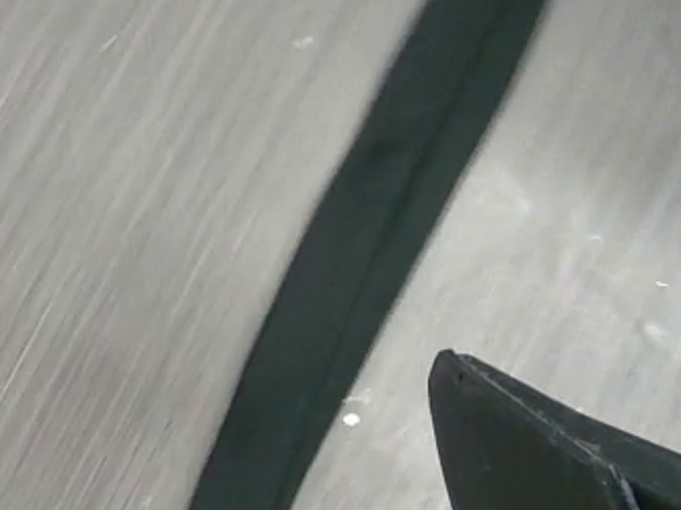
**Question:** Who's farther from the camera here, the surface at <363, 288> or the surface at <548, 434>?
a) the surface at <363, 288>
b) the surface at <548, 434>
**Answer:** a)

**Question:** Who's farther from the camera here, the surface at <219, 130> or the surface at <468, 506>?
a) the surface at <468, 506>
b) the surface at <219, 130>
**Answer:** b)

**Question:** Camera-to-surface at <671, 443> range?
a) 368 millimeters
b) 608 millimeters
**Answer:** a)

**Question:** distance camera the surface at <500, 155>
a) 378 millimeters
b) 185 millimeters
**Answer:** a)

